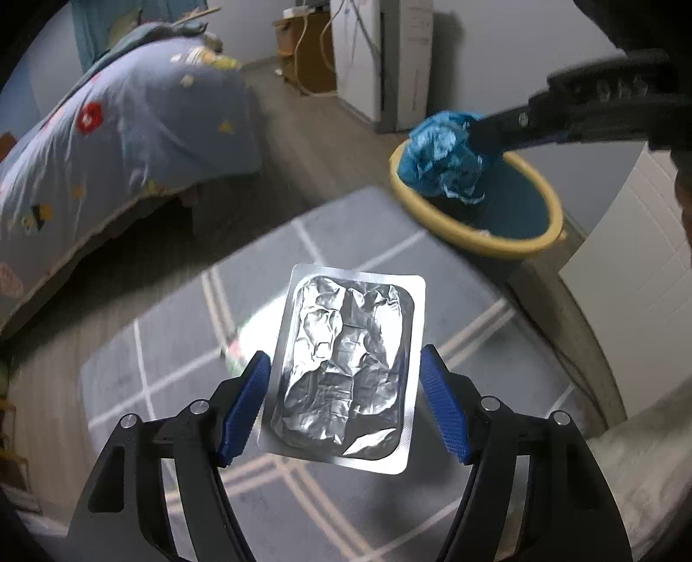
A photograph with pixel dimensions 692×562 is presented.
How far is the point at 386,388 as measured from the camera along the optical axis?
11.0 cm

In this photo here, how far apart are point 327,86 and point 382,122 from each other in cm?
65.4

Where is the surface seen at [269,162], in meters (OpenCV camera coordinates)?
(-0.265, -0.420, 0.815)

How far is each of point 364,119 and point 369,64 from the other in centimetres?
25.4

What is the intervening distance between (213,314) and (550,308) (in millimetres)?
660

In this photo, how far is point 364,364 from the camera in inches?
4.50

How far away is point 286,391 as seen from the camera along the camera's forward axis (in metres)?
0.114

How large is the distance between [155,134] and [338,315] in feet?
1.768

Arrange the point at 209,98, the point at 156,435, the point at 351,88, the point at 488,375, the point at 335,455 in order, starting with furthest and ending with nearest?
1. the point at 351,88
2. the point at 209,98
3. the point at 488,375
4. the point at 335,455
5. the point at 156,435

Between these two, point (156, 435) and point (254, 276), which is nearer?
point (156, 435)

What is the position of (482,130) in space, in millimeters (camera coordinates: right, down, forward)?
(71, -81, 109)

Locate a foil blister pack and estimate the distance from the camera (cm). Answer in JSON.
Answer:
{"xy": [346, 372], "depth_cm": 11.3}

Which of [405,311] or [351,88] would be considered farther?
[351,88]

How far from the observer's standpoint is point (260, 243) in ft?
1.024

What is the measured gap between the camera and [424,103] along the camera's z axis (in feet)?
2.715

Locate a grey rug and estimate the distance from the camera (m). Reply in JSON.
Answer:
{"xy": [346, 242], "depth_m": 0.303}

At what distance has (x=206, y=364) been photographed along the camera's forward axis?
238 mm

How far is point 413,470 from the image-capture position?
7.05 inches

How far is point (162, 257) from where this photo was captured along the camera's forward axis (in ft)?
2.040
